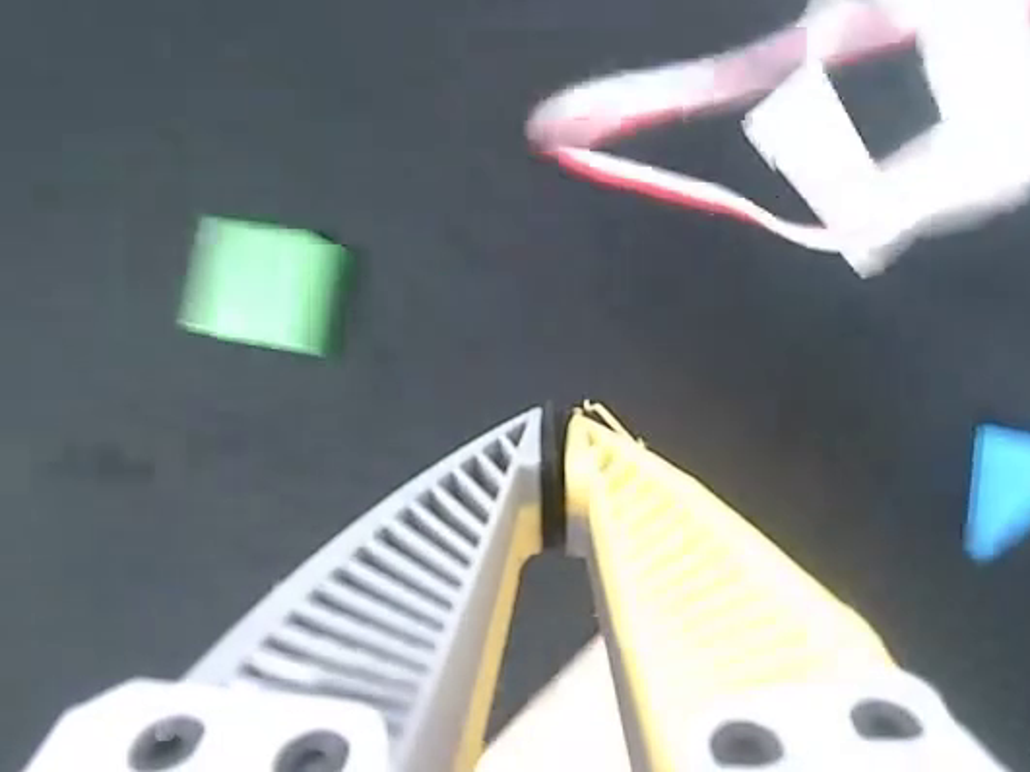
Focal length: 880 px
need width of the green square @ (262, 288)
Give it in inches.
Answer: That'd be about 2.0in.
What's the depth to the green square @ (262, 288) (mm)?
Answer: Roughly 268mm.
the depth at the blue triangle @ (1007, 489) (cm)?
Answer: Its depth is about 24.7cm.
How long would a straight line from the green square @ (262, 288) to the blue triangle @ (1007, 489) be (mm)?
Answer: Looks like 224mm.
